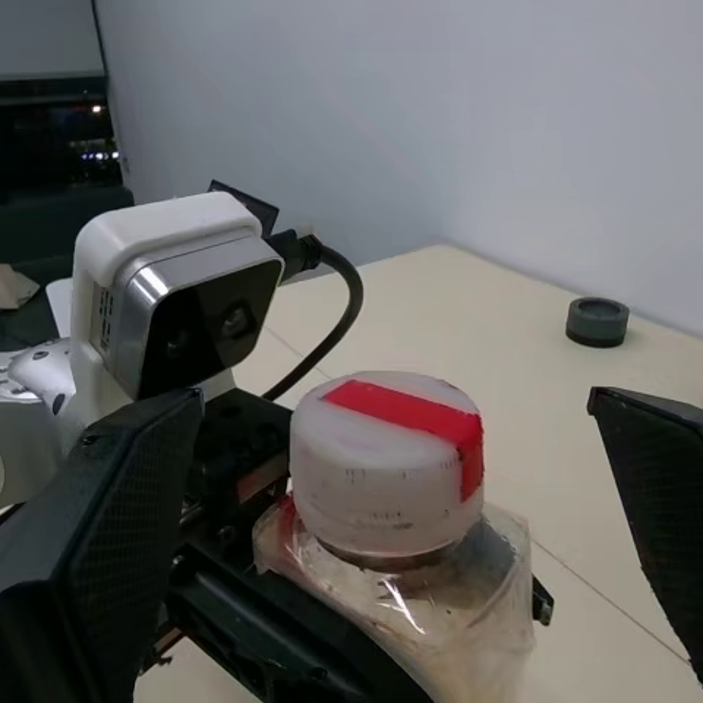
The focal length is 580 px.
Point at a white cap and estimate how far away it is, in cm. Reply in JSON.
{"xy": [385, 443], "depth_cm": 9.7}
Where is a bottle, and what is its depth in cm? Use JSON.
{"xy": [382, 527], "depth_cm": 9.8}
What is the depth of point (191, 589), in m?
0.130
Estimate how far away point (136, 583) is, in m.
0.071
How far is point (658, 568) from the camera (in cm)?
8.2
